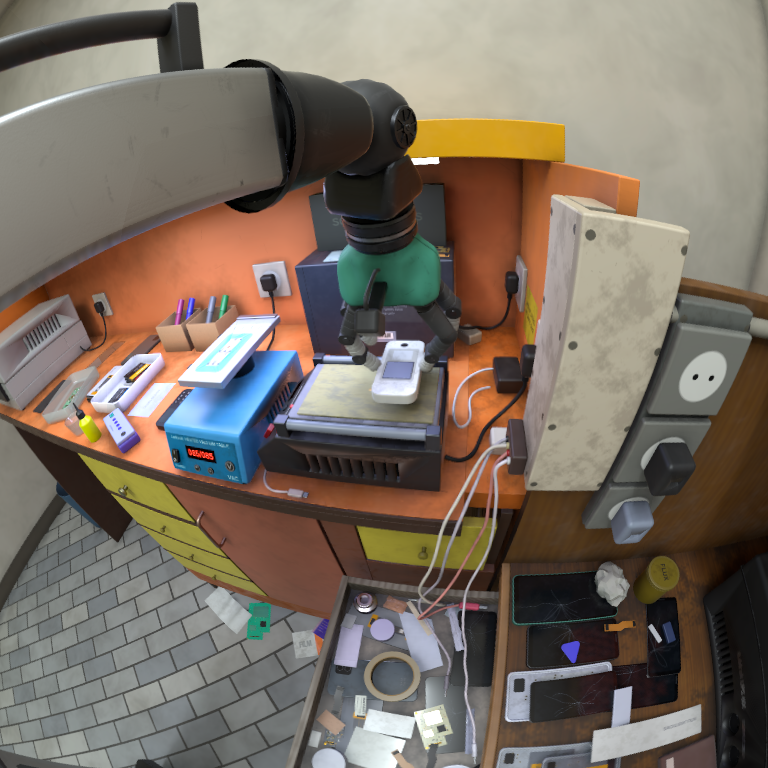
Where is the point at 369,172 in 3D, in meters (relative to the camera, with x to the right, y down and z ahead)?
(-0.010, -0.146, 0.213)

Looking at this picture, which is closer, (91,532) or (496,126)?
(496,126)

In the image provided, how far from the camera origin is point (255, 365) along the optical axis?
543mm

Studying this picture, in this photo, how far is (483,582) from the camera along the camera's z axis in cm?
52.4

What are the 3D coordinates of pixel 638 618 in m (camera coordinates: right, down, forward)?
(0.376, 0.346, 0.343)

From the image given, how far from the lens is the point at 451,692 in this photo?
37.1 cm

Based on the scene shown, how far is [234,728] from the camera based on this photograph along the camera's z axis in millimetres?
683

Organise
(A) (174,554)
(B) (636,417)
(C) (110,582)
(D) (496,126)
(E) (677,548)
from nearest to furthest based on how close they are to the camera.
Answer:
(B) (636,417) → (D) (496,126) → (E) (677,548) → (A) (174,554) → (C) (110,582)

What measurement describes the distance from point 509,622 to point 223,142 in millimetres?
567

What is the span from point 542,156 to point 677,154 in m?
0.420

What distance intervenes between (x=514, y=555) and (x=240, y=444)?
41.4 cm

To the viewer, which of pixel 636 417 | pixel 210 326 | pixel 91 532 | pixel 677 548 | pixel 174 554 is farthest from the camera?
pixel 91 532

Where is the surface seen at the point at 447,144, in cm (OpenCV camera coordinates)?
(7.6, -28.6, 35.0)

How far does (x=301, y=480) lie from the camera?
0.445 metres

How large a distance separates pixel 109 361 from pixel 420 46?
108.7 cm

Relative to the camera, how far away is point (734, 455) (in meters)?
0.264

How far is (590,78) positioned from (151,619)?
2078 mm

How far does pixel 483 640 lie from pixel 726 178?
0.989m

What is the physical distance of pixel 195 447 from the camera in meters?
0.434

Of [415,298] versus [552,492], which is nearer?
[415,298]

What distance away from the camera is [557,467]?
0.304 meters

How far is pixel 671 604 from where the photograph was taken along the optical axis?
33.7 centimetres

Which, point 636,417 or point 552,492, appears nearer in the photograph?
point 636,417
